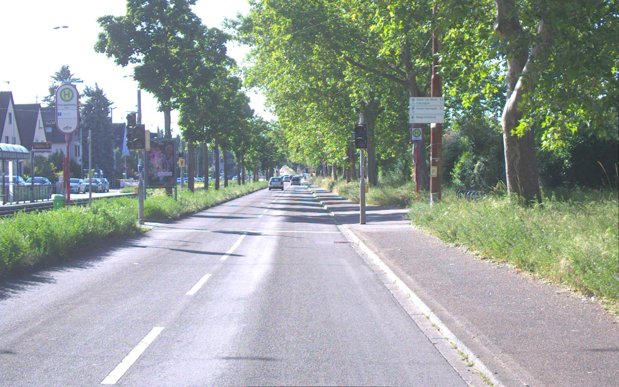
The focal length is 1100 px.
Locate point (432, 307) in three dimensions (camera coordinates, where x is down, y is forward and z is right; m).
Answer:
(1.31, 12.33, 1.40)

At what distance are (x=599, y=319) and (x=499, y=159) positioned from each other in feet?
157

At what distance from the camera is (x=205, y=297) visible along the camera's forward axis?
44.5ft

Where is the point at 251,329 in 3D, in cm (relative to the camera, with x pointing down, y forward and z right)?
(136, 1081, -55)

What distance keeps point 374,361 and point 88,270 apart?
9004mm

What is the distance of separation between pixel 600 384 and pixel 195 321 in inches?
198

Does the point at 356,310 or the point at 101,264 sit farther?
the point at 101,264

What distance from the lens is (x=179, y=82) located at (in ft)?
154

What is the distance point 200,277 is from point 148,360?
6.97m

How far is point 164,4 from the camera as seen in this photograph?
46716mm

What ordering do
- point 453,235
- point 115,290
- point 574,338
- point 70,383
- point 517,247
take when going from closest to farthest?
point 70,383 < point 574,338 < point 115,290 < point 517,247 < point 453,235

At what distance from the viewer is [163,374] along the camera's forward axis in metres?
8.49

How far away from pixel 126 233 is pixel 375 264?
852 cm

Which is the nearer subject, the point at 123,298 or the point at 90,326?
the point at 90,326

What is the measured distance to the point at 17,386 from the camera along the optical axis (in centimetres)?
806

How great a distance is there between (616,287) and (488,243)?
8170 mm

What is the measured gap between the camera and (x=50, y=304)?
41.9 feet

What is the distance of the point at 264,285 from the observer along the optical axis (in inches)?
591

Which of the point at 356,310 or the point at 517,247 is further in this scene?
the point at 517,247

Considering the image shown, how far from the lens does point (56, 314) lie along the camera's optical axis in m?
11.8

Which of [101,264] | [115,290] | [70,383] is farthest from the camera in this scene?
[101,264]

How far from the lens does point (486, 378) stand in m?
8.28

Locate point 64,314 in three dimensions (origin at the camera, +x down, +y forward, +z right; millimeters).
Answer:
(1335, 11887, -2612)
